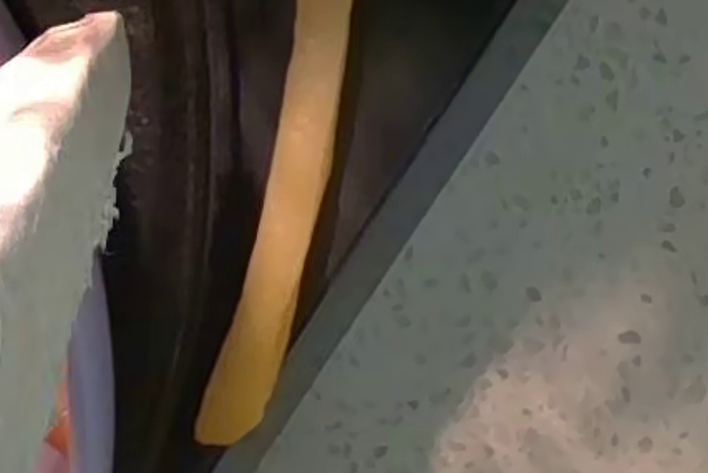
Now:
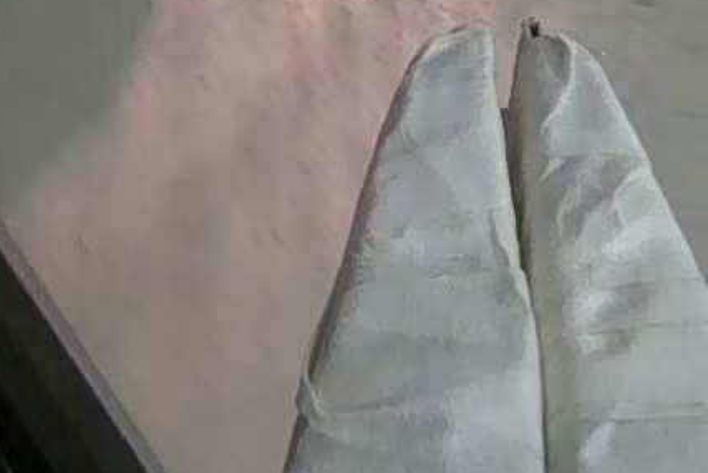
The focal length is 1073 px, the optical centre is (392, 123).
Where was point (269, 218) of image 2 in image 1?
out of view
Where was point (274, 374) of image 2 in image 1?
out of view
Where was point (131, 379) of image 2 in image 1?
out of view
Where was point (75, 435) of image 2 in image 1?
out of view
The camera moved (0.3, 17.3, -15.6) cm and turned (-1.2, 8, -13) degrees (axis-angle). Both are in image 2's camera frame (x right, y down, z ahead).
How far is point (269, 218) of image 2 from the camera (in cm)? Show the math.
Match in image 1: out of view, so can't triangulate
Depth ≈ 39.7 cm
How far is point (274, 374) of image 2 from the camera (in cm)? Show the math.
Match in image 1: out of view, so can't triangulate
Depth ≈ 40.3 cm
